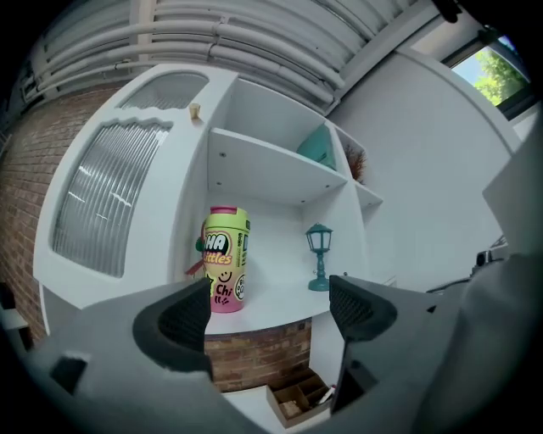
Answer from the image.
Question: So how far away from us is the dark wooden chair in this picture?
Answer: Dark wooden chair not found

